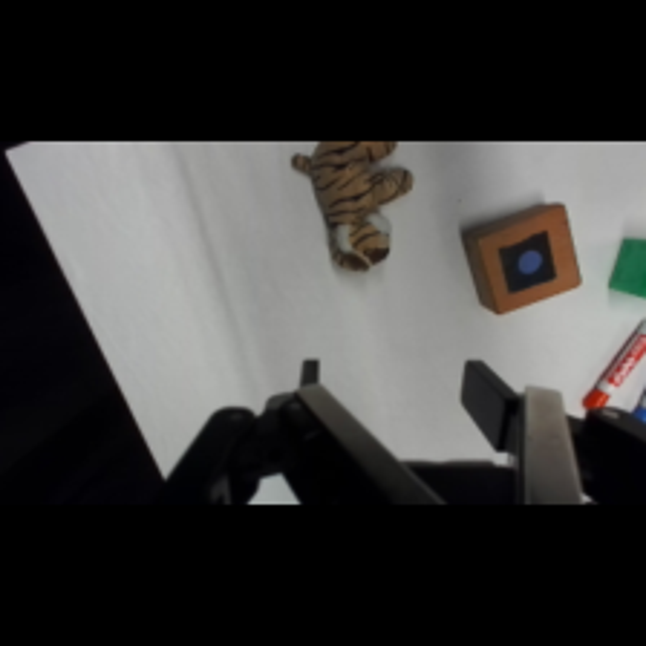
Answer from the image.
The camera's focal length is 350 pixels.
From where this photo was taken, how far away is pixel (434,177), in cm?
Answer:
36.2 cm
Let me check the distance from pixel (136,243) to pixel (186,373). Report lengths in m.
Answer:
0.163 m
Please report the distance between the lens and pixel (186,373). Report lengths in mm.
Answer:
437 mm
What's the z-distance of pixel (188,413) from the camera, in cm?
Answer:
45.4 cm
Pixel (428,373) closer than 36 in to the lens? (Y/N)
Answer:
Y
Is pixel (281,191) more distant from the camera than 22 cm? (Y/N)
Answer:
Y
